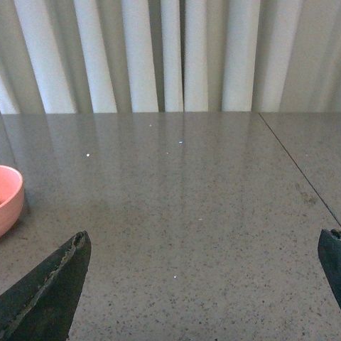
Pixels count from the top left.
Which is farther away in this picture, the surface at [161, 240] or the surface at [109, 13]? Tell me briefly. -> the surface at [109, 13]
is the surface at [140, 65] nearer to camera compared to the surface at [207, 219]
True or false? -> false
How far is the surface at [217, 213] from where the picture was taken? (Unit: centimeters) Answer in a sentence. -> The camera is 35.7 cm from the surface at [217, 213].
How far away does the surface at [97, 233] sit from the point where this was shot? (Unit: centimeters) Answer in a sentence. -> I'd say 32.9 cm.
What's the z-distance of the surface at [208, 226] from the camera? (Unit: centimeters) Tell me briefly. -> 33.6 cm from the camera.
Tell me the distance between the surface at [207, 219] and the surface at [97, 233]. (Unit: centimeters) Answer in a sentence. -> My estimate is 13.2 cm.
